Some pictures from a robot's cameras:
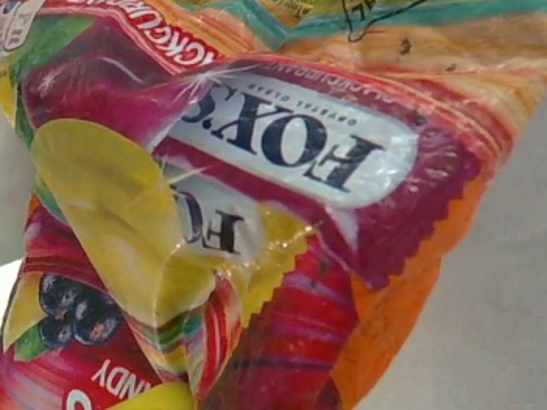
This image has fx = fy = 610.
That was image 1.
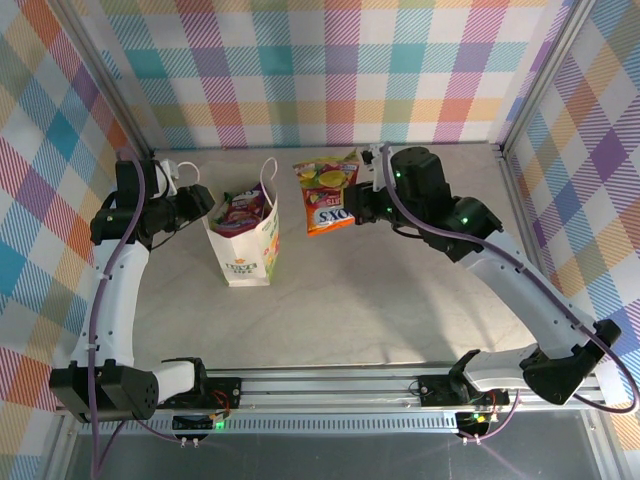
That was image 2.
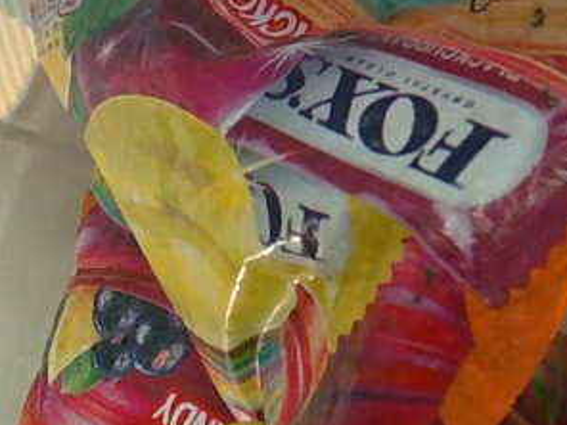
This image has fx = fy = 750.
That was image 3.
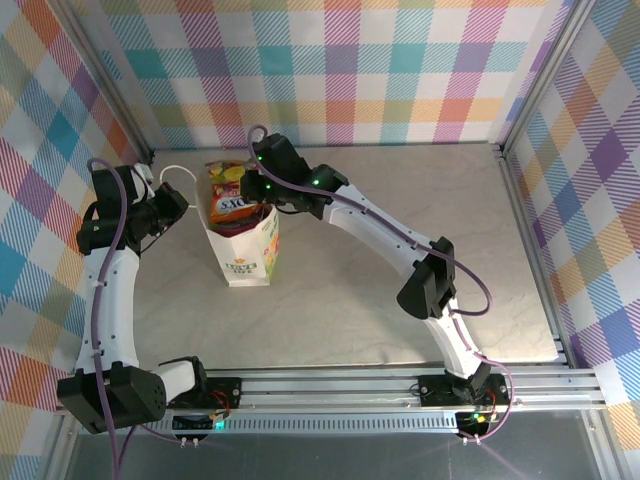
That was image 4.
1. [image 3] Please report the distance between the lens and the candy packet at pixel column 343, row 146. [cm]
6.2 cm
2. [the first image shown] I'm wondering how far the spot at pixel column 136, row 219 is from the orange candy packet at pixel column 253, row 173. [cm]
2.1 cm
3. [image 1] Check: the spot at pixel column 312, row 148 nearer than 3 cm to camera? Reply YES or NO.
NO
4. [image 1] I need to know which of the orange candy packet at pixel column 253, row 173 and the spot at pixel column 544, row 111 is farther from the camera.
the spot at pixel column 544, row 111
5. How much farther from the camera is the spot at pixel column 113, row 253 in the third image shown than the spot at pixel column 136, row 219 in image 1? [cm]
5.2 cm
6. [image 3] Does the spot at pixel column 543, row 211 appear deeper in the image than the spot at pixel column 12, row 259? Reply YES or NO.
NO
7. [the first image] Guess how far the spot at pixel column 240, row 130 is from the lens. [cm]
6.5 cm
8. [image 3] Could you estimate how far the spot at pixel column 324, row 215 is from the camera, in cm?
6.2 cm
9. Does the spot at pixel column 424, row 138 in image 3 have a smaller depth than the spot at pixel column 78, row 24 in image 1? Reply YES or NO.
YES
